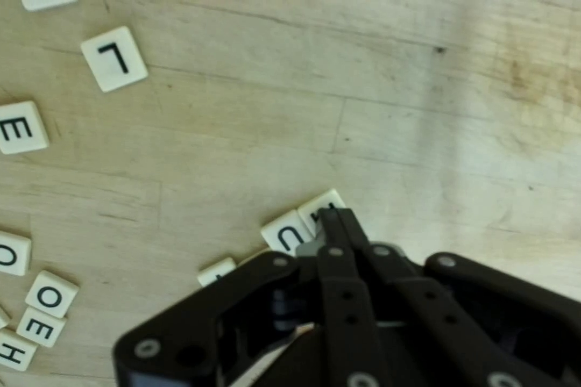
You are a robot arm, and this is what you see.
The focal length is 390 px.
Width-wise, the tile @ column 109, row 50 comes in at 2 cm.
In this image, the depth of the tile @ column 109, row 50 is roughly 15 cm.
